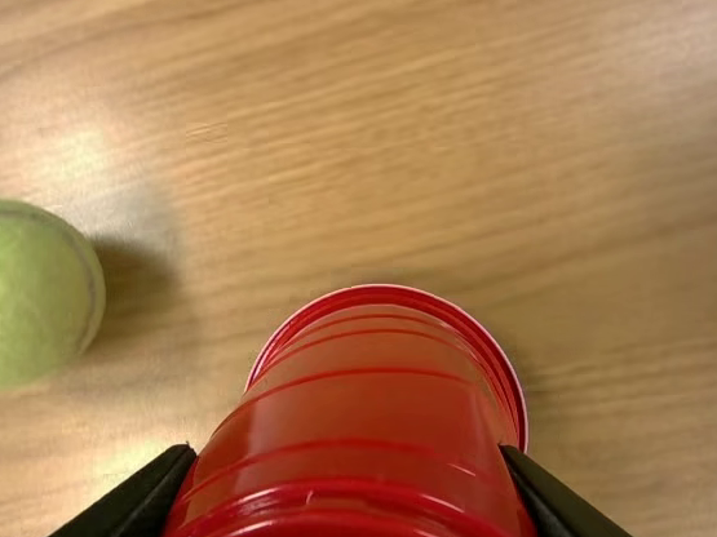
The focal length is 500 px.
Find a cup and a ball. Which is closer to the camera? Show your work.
Cup: pixel (372, 474), depth ≈ 7.0 cm
Ball: pixel (10, 292), depth ≈ 14.7 cm
Comparison: 7.0 < 14.7
Closer: cup
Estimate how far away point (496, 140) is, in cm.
19.4
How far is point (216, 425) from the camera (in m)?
0.194
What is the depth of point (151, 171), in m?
0.205
